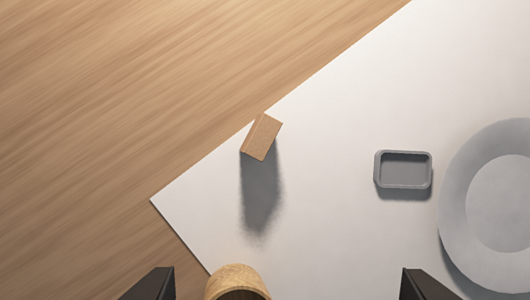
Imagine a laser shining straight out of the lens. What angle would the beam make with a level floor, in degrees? 82
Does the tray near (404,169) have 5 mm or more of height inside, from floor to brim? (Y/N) Y
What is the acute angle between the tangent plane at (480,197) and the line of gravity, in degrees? 90
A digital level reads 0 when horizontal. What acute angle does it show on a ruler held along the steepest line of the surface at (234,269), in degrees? 87
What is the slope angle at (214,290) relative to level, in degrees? 88
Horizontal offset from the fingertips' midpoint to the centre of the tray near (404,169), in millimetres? 206
